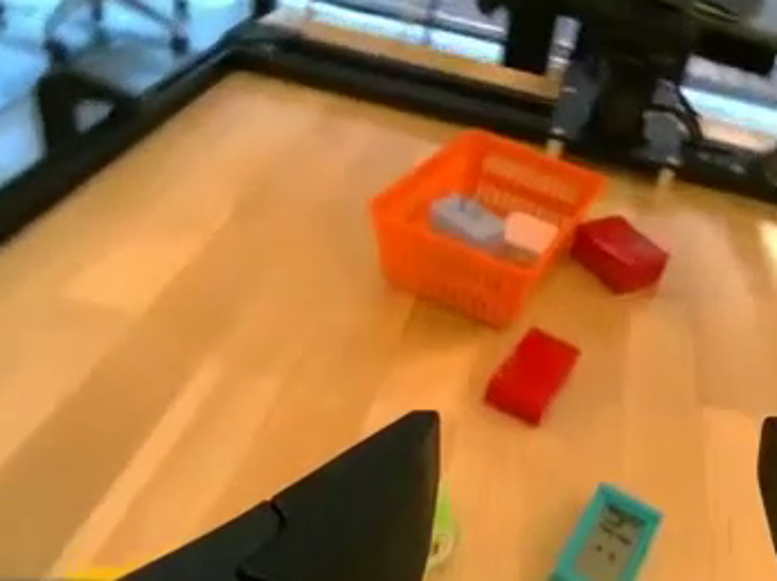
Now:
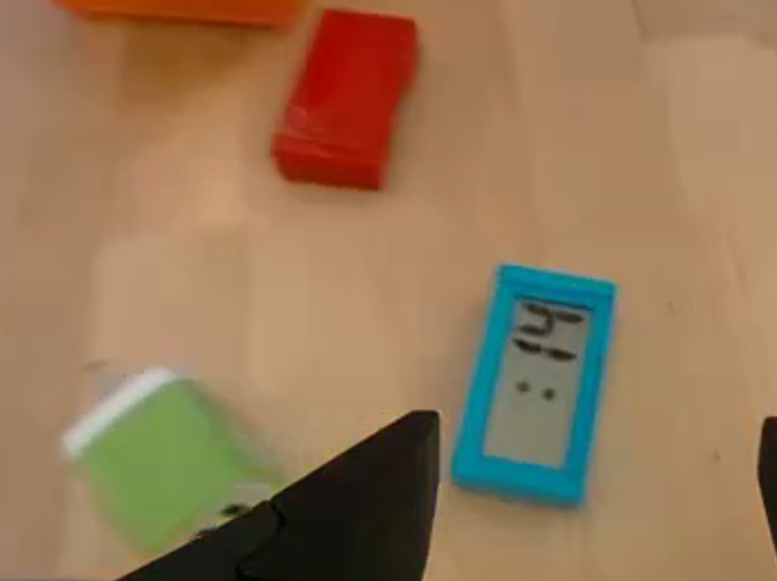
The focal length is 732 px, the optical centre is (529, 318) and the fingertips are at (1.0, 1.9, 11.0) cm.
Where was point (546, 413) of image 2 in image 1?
[608, 565]
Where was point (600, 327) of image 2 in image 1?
[648, 533]
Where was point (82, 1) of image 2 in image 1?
[398, 276]
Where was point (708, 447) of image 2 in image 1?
out of view
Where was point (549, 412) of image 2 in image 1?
[610, 565]
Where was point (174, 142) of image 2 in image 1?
[427, 364]
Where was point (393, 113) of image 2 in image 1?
[554, 390]
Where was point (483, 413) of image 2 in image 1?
[574, 553]
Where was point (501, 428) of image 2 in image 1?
[582, 564]
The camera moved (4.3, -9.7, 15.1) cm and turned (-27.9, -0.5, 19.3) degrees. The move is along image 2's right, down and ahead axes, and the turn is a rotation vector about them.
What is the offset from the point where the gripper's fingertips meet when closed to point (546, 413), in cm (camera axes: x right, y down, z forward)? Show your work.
Same point in image 1: (608, 565)
Lens distortion: small
Corrected for the turn = (608, 565) rotated by (27.9, 0.5, -19.3) degrees = (627, 166)
Disparity in y = 166 - 413 = -247 px
Pixels from centre = 166 - 318 = -152 px
Depth = (focal length × move down - pixels from centre × move ahead) / disparity = (732 × (-9.7) - (-152) × 15.1) / (-247) = (-7100.4 - (-2295.2)) / (-247) = -4805.2 / (-247) = 19.5 cm
Right of the camera = (x - centre x) × depth / focal length = (546 - 529) × 19.5 / 732 = 0.5 cm
Down from the camera = (y - centre y) × depth / focal length = (413 - 318) × 19.5 / 732 = 2.5 cm
Offset = (right, down, depth) - fingertips = (0.5, 2.5, 19.5) - (1.0, 1.9, 11.0) = (-0.5, 0.6, 8.5) cm
Is that point where the fingertips would close? no
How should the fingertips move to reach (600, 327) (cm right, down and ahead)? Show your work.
Same point in image 1: (648, 533)
Lens distortion: small
Corrected for the turn = (648, 533) rotated by (27.9, 0.5, -19.3) degrees = (657, 123)
Disparity in y = 123 - 327 = -204 px
Pixels from centre = 123 - 318 = -195 px
Depth = (focal length × move down - pixels from centre × move ahead) / disparity = (732 × (-9.7) - (-195) × 15.1) / (-204) = (-7100.4 - (-2944.5)) / (-204) = -4155.9 / (-204) = 20.4 cm
Right of the camera = (x - centre x) × depth / focal length = (600 - 529) × 20.4 / 732 = 2.0 cm
Down from the camera = (y - centre y) × depth / focal length = (327 - 318) × 20.4 / 732 = 0.3 cm
Offset = (right, down, depth) - fingertips = (2.0, 0.3, 20.4) - (1.0, 1.9, 11.0) = (1.0, -1.6, 9.4) cm
Is that point where the fingertips would close? no
